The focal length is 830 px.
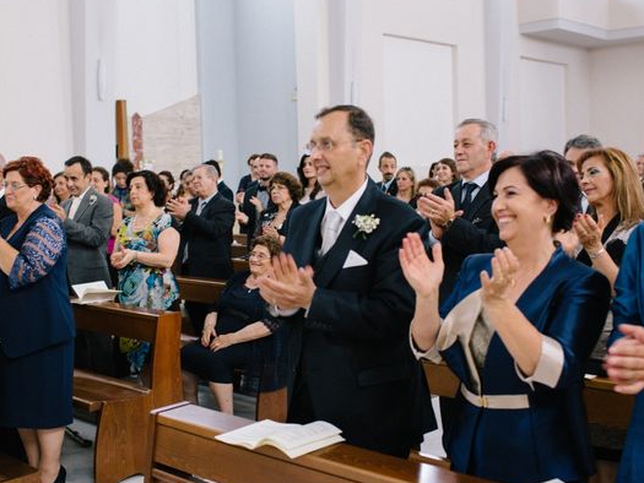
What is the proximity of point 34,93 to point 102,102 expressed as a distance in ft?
2.62

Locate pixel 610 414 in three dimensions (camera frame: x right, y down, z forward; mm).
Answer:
(954, 574, 2768)

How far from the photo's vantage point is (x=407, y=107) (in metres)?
14.0

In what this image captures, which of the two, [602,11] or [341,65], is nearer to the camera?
[341,65]

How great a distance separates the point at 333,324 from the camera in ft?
7.69

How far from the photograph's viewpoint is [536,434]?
2033 mm

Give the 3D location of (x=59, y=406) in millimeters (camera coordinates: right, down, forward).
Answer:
(-1207, 758, 3817)

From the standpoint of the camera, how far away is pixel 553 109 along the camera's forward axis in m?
17.4

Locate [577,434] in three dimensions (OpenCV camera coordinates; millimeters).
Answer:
(623, 472, 2042)

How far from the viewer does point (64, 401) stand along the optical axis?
3.84 m

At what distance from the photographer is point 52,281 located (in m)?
3.73

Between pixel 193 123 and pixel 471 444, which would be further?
pixel 193 123

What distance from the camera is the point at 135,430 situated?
14.0ft

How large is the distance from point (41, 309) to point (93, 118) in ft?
22.6

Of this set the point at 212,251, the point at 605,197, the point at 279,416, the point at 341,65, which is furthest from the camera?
the point at 341,65

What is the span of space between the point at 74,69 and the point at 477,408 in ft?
29.9

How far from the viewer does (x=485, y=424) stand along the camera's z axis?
2092 mm

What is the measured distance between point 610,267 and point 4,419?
269 centimetres

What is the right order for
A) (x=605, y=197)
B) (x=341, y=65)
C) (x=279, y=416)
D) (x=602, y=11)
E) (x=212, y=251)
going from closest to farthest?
(x=605, y=197), (x=279, y=416), (x=212, y=251), (x=341, y=65), (x=602, y=11)

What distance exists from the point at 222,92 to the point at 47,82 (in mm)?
4908

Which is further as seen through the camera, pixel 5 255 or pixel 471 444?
pixel 5 255

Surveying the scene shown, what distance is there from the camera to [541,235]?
213 centimetres

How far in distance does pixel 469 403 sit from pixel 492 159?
242 centimetres
